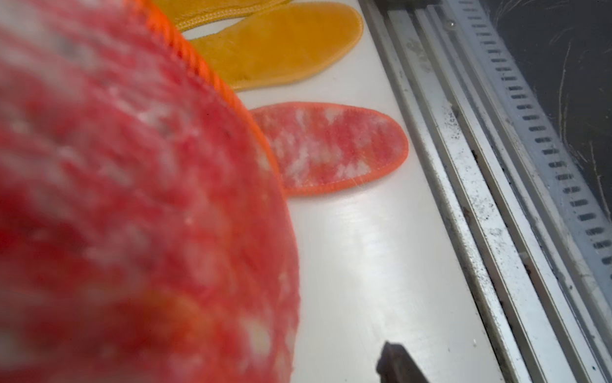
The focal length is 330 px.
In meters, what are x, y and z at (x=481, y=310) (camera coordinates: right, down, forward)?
(0.117, 0.074, 0.223)

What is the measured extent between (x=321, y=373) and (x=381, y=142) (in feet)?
0.500

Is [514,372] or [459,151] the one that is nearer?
[514,372]

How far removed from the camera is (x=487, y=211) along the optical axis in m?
0.248

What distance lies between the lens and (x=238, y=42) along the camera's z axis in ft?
0.887

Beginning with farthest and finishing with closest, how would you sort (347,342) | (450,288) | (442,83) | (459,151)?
1. (442,83)
2. (459,151)
3. (450,288)
4. (347,342)

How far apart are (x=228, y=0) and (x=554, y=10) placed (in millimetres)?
353

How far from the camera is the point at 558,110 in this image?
0.968 feet

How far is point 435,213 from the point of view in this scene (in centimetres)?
24.3

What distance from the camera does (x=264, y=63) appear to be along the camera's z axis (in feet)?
0.876

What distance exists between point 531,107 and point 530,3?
14.4cm

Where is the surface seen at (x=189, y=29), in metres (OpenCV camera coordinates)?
(-0.101, -0.132, 0.278)

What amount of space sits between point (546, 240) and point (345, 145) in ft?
0.529

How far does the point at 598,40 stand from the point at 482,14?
130 millimetres

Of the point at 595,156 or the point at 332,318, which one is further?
the point at 595,156

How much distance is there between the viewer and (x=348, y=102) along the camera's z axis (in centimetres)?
27.2

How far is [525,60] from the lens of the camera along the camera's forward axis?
0.316m

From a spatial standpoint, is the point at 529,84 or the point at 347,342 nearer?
the point at 347,342

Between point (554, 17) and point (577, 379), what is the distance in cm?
33.5

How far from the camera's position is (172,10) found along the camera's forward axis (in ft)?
0.908

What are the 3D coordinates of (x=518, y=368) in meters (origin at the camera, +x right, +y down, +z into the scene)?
(0.132, 0.102, 0.209)

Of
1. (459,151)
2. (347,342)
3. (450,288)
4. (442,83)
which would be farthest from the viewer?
(442,83)

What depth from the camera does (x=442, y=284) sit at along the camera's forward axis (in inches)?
8.82
